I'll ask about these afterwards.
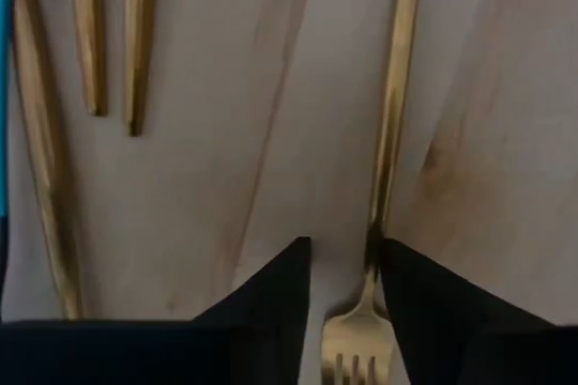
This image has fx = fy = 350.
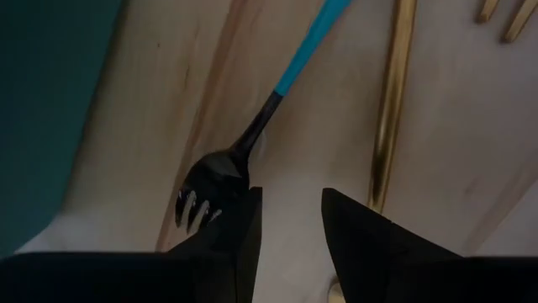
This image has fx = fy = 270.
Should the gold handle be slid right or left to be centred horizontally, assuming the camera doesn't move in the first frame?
Right.
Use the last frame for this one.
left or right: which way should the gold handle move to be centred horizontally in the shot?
Left.
